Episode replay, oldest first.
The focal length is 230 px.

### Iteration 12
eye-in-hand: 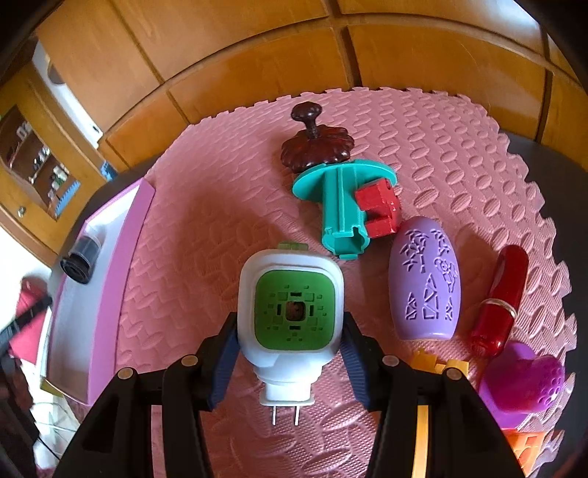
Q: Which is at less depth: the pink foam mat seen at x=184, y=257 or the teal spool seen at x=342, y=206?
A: The teal spool

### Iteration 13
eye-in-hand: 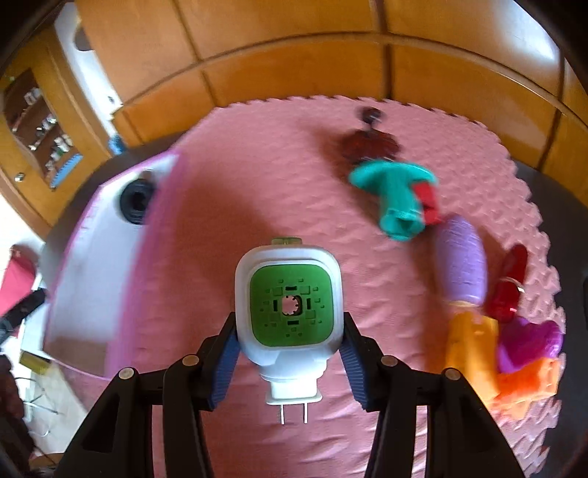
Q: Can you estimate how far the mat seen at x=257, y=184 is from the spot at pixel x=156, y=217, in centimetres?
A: Approx. 11.5 cm

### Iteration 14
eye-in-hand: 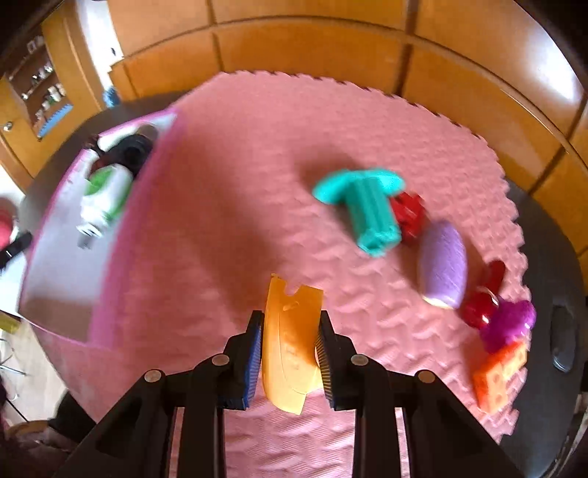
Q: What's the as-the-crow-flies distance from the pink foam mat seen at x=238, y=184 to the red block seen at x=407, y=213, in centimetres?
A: Approx. 15.9 cm
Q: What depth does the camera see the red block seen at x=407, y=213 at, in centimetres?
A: Approx. 17.5 cm

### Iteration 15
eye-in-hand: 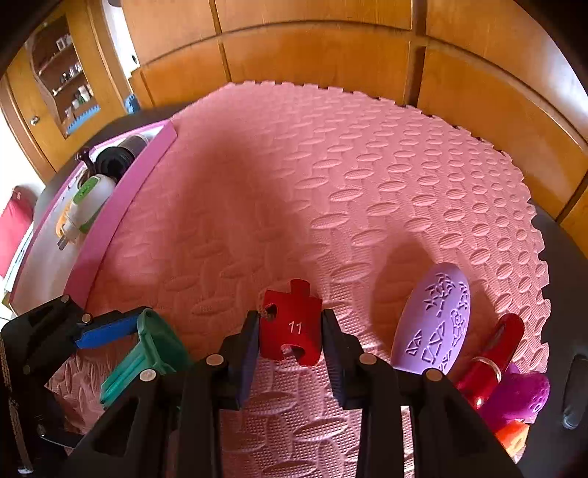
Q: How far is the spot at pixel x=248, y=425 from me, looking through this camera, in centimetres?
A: Approx. 9.8 cm
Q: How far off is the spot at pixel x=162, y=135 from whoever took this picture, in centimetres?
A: Approx. 22.3 cm
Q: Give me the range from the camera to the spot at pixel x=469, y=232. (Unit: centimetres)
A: Approx. 14.7 cm
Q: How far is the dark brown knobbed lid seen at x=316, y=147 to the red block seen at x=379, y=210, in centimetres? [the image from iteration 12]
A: Approx. 7.7 cm
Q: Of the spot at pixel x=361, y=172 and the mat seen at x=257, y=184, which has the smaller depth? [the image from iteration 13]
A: The spot at pixel x=361, y=172

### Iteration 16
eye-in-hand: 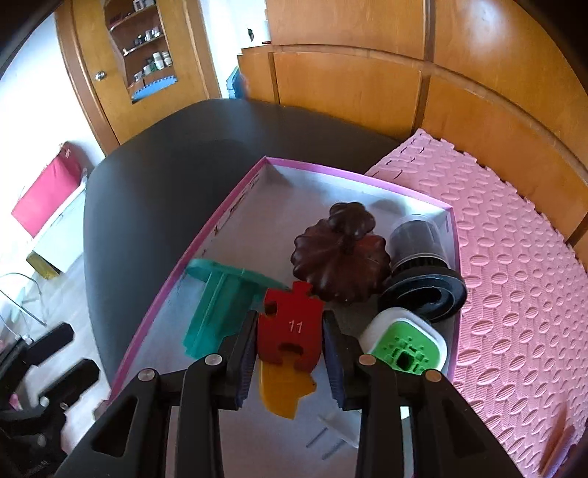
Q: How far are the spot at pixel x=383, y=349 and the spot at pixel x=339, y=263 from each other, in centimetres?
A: Approx. 5.5 cm
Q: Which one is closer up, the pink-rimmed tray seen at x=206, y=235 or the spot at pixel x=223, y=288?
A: The spot at pixel x=223, y=288
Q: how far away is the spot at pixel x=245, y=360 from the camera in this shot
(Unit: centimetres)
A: Approx. 8.4 cm
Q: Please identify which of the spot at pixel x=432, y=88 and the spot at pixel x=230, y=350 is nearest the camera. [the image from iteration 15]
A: The spot at pixel x=230, y=350
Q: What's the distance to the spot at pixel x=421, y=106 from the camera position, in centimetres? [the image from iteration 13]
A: Approx. 29.4 cm
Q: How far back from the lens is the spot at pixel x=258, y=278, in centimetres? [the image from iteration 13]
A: Approx. 9.7 cm
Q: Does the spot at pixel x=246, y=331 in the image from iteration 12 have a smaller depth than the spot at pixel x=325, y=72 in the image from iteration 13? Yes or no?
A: Yes
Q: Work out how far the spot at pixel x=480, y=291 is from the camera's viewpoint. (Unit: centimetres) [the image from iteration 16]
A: Approx. 14.7 cm
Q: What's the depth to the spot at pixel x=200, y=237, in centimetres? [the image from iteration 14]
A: Approx. 18.2 cm
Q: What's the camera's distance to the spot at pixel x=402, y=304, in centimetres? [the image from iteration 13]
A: Approx. 13.8 cm
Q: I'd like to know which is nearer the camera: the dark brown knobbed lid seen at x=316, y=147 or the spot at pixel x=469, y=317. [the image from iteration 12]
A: The spot at pixel x=469, y=317
